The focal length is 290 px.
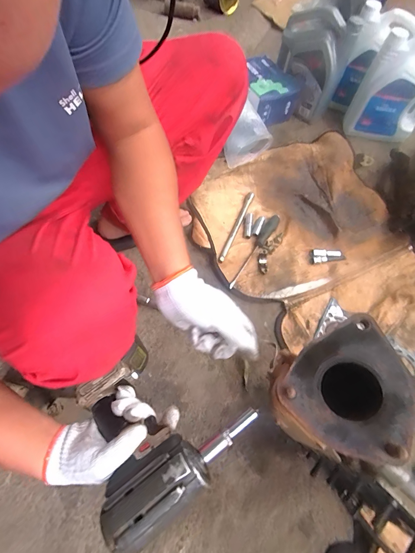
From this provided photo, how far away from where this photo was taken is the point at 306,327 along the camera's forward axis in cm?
69.1

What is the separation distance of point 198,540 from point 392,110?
1.28m

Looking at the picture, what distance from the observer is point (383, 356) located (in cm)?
26.7

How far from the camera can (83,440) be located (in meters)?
0.35

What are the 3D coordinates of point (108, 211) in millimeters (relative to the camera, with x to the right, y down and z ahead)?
(-218, -145, 637)

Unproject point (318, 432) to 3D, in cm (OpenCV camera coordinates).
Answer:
(10.0, 14.2, 26.0)

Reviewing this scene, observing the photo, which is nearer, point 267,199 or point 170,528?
point 170,528

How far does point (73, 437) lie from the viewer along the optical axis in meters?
0.37

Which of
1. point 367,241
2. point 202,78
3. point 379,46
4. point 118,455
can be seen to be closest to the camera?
point 118,455

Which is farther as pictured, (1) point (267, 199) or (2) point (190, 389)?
(1) point (267, 199)

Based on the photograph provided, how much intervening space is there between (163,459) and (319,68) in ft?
3.86

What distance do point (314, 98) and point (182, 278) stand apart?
981 mm

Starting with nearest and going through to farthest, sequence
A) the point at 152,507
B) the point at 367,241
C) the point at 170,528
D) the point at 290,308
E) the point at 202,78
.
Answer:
the point at 152,507, the point at 202,78, the point at 170,528, the point at 290,308, the point at 367,241

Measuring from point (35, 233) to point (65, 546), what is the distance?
0.56 metres

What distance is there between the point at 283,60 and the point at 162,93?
2.528ft

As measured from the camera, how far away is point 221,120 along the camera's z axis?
49.8cm

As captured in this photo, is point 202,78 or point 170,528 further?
point 170,528

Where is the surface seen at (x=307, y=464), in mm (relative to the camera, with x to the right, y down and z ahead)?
(200, 375, 573)

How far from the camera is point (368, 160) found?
3.180 ft

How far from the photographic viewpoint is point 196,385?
0.63 metres

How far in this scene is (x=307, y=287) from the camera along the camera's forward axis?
2.418ft

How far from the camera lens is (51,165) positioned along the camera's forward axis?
31.2 centimetres

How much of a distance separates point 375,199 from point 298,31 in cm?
61.3
